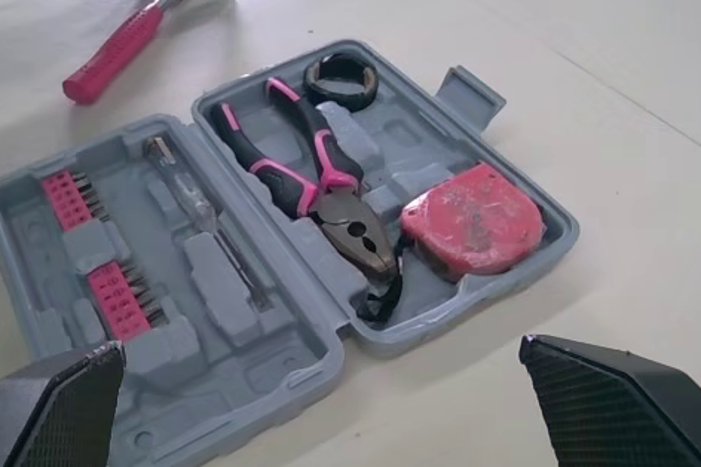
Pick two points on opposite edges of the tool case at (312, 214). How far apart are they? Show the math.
Actual size ~ 25.3 cm
Edges: (36, 356), (487, 125)
Size in pixels = sqrt((487 - 36)**2 + (356 - 125)**2) = 507 px
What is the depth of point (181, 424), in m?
0.244
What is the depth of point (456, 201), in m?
0.284
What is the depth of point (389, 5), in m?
0.434
